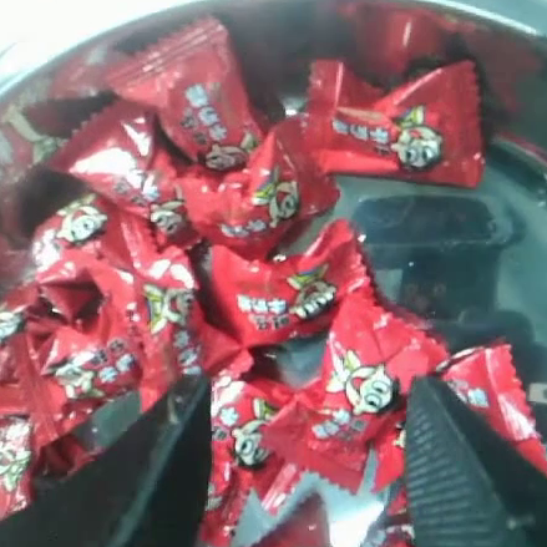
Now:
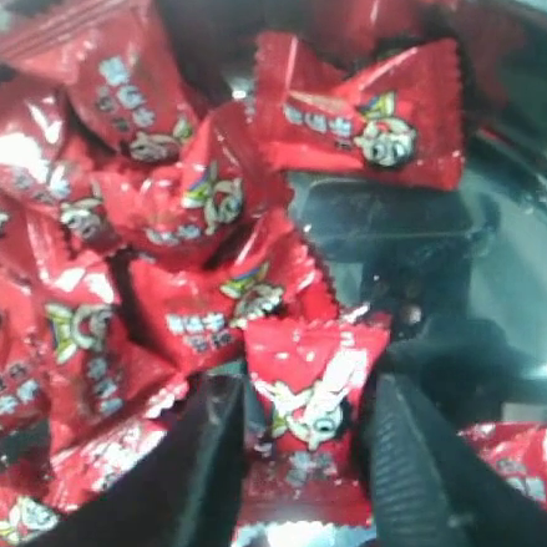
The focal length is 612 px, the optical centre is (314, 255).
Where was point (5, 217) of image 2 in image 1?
[105, 217]
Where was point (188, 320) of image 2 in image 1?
[256, 302]
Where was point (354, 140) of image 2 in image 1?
[391, 146]
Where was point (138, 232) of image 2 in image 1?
[214, 227]
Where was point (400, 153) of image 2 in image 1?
[429, 156]
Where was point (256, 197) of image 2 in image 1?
[309, 197]
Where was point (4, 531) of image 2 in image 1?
hidden
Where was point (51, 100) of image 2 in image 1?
[142, 120]
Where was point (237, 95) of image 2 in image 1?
[289, 111]
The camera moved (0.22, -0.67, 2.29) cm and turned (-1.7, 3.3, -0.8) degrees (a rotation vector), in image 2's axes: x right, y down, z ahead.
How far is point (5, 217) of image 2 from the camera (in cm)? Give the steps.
In image 1: (105, 217)
Lens distortion: small
With the camera's turn undone = (105, 217) rotated by (1.7, -3.3, 0.8) degrees = (65, 194)
Shift in x = 65 - 5 = 60 px
Pixels from centre = 65 - 314 = -249 px
Depth = (focal length * move right - pixels from centre * move ahead) / shift = (612 * 0.22 - (-249) * 2.29) / 60 = (134.64 - (-570.21)) / 60 = 704.85 / 60 = 11.7 cm
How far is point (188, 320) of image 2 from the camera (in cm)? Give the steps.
In image 1: (256, 302)
Lens distortion: small
With the camera's turn undone = (256, 302) rotated by (1.7, -3.3, 0.8) degrees = (220, 283)
Shift in y = 283 - 320 = -37 px
Pixels from centre = 283 - 255 = 28 px
Depth = (focal length * move down - pixels from centre * move ahead) / shift = (612 * (-0.67) - 28 * 2.29) / (-37) = (-410.04 - 64.12) / (-37) = -474.16 / (-37) = 12.8 cm
